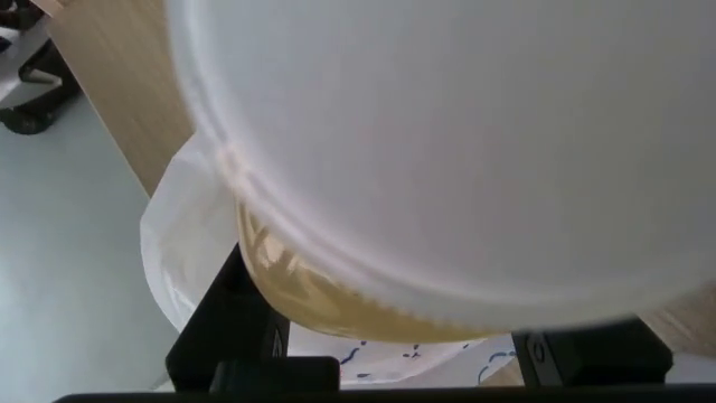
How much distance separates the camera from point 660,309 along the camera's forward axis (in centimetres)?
20.0

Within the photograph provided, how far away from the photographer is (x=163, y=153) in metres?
0.321

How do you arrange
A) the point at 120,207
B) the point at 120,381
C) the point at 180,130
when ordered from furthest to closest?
the point at 120,207
the point at 120,381
the point at 180,130

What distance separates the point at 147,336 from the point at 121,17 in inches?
38.54

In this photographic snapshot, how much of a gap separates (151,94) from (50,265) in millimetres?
1259

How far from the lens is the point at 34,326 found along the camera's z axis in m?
1.167

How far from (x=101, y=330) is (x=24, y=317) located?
303 millimetres

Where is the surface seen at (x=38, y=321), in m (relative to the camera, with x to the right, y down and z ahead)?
(-1.018, 0.389, 1.168)

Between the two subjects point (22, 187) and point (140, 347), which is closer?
point (140, 347)

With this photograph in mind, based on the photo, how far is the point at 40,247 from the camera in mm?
1267

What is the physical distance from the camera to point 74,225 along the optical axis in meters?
1.275

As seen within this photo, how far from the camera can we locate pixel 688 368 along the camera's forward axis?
0.186 m

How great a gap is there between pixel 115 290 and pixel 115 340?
0.503 ft

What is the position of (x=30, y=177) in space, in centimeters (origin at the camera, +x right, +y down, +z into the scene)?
(-124.8, -8.7, 139.7)

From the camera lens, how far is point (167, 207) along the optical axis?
22.3 centimetres

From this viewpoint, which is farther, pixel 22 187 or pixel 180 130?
pixel 22 187

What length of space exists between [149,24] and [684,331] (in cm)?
51.1

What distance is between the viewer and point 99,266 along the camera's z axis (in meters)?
1.196

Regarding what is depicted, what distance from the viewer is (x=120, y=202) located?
1.272 m

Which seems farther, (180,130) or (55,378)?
(55,378)

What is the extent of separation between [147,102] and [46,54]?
1.374 m

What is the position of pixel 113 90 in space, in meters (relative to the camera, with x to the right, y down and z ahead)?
(-0.245, -0.111, 0.368)

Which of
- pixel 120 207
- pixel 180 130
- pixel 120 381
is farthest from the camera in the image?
pixel 120 207
